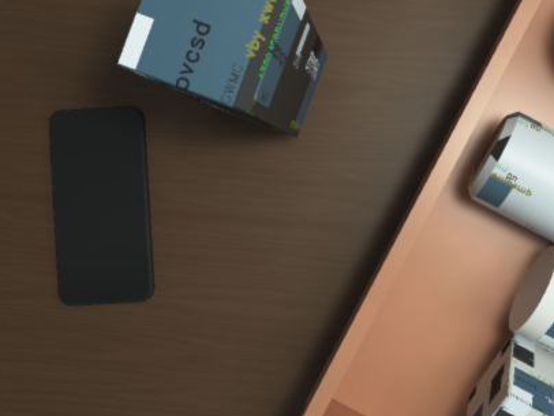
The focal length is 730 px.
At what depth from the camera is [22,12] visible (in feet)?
1.962

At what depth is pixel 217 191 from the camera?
579 mm

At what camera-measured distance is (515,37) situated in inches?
18.48

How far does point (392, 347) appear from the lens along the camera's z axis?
1.836 feet

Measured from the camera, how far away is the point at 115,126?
58.1 cm

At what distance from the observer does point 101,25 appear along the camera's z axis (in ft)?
1.932

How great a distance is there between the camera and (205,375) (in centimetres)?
58.5
